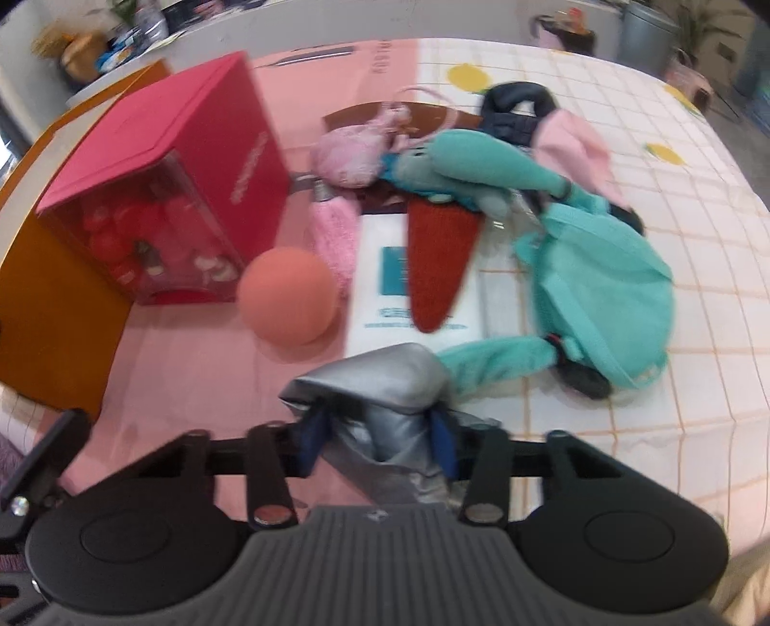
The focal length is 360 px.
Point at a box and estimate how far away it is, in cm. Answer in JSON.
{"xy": [172, 194], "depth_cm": 14.3}
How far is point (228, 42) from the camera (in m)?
1.184
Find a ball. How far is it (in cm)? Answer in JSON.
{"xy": [287, 290], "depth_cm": 16.6}
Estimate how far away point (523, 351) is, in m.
0.149
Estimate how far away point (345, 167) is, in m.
0.226
